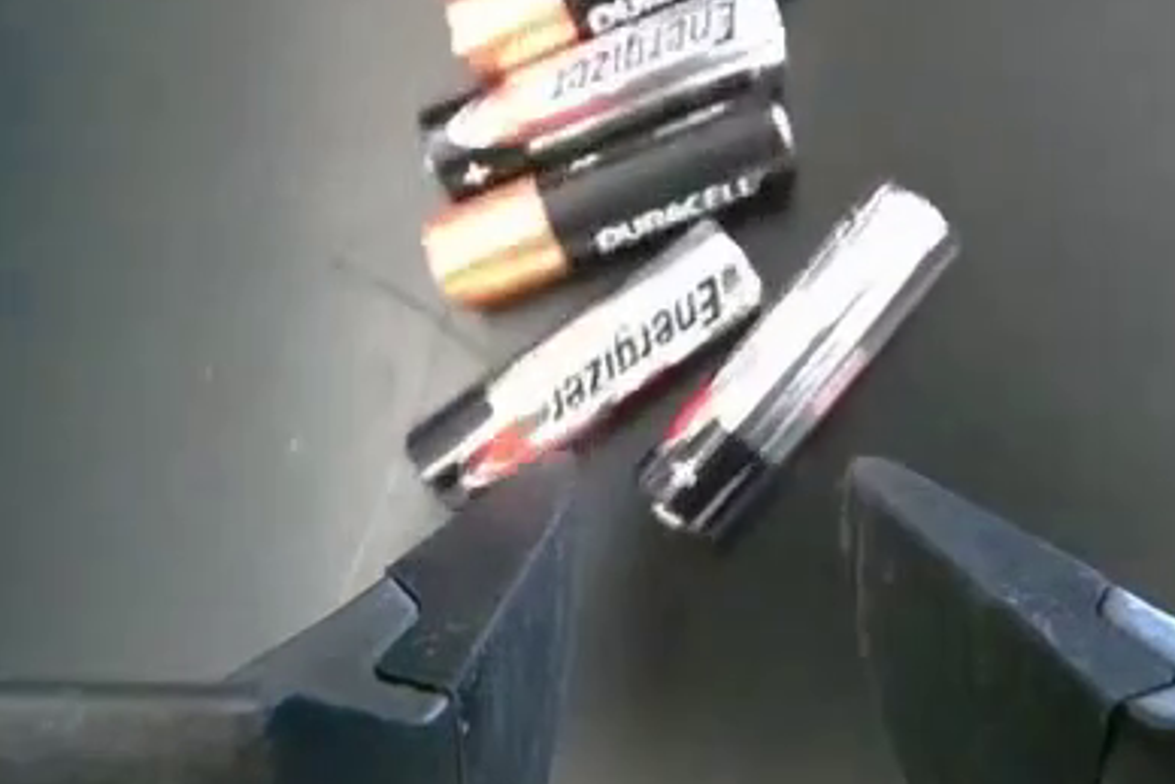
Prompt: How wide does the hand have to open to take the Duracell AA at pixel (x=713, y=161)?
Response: 1.2 cm

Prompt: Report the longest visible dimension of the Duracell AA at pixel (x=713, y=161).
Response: 5.1 cm.

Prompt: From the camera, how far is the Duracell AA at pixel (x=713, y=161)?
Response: About 12.9 cm from the camera.

